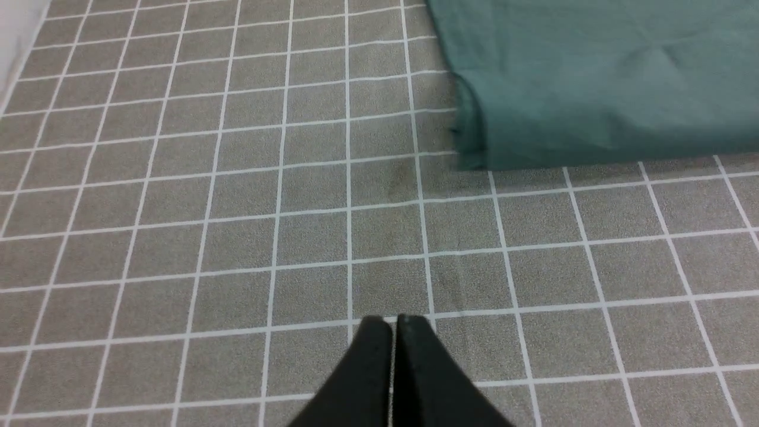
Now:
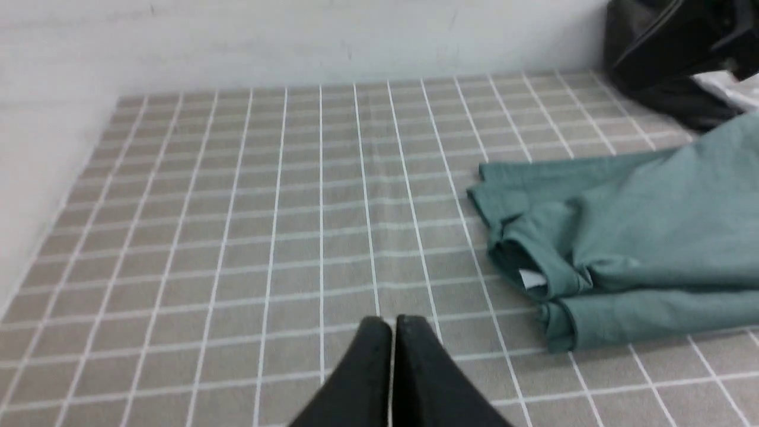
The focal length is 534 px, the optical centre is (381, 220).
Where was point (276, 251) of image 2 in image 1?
[292, 67]
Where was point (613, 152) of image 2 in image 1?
out of view
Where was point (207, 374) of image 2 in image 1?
[219, 210]
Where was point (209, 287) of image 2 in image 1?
[216, 111]
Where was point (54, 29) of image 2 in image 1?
out of view
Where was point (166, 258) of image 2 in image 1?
[166, 78]
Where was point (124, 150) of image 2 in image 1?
out of view
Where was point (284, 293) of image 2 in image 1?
[304, 117]
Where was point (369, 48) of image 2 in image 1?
out of view
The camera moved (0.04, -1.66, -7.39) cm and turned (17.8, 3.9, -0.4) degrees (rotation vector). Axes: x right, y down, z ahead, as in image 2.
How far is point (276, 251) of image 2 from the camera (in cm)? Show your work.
Match in image 1: (292, 67)
Lens distortion: small
Without the rotation = (292, 67) rotated by (-17.8, -3.9, 0.4) degrees = (259, 235)
Disparity in x = 259 - 276 = -17 px
Pixels from centre = 259 - 381 = -122 px
Depth = (focal length * move right - pixels from centre * move ahead) / disparity = (534 * 0.04 - (-122) * (-7.39)) / (-17) = (21.36 - 901.58) / (-17) = -880.22 / (-17) = 51.8 cm
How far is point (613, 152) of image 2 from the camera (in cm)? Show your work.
Match in image 1: out of view, so can't triangulate
Depth by eye: about 60.8 cm
